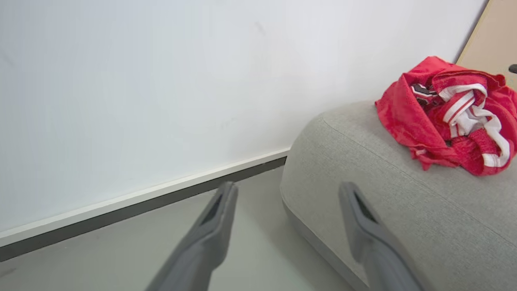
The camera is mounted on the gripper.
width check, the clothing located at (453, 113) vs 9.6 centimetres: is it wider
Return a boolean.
True
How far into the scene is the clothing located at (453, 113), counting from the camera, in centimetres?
About 39.0 centimetres.
